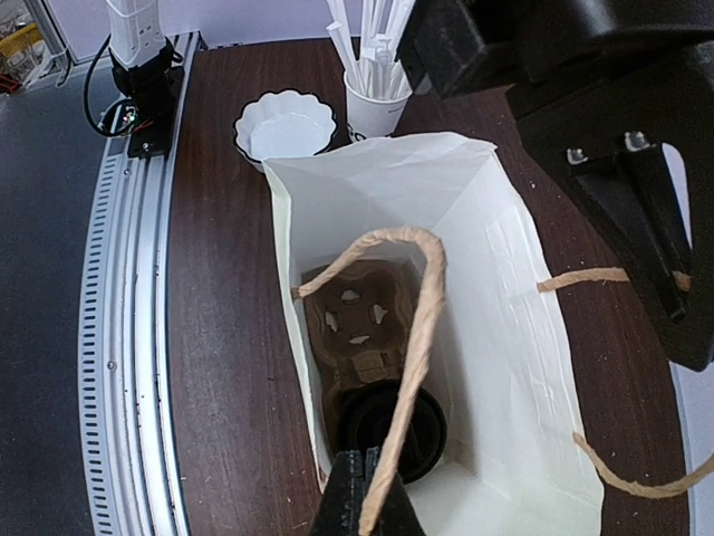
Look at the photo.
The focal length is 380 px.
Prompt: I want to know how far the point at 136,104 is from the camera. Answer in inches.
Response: Approximately 18.0 in

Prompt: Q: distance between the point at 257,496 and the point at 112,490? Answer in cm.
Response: Approximately 17.9 cm

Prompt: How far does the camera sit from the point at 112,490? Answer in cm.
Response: Approximately 31.6 cm

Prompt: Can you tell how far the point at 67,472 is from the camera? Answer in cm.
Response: Approximately 31.1 cm

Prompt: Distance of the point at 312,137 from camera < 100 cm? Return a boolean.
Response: True

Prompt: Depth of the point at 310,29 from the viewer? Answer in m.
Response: Approximately 0.650 m

